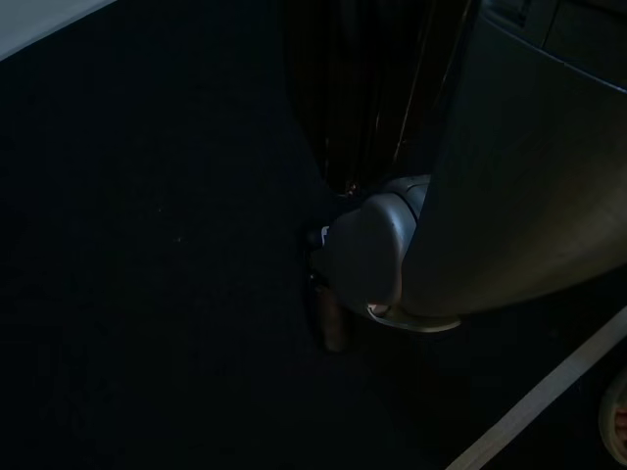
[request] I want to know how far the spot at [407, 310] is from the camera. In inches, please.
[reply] 8.8 in, roughly.
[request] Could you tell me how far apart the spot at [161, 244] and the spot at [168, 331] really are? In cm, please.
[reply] approx 12.9 cm
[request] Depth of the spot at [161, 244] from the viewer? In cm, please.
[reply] Depth: 58.0 cm.
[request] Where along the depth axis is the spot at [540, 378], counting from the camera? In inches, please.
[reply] 23.8 in.
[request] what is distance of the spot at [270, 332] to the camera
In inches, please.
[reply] 22.9 in, roughly.
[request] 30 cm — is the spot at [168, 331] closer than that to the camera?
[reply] No.
